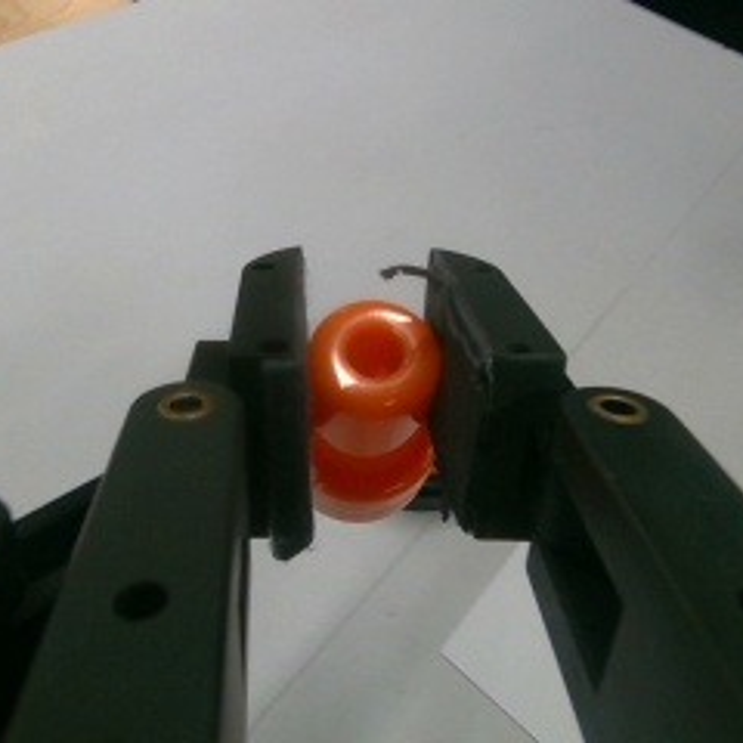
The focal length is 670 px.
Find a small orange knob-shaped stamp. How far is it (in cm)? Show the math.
Location: (376, 357)
Edges: (374, 301), (374, 518)
Apparent size = 518 - 301 = 217 px
Actual size: about 3.5 cm
Depth = focal length * actual size / apparent size = 670 * 3.5 / 217 = 10.8 cm
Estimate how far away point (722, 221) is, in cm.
32.6
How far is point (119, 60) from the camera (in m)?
0.33
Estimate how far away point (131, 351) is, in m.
0.23
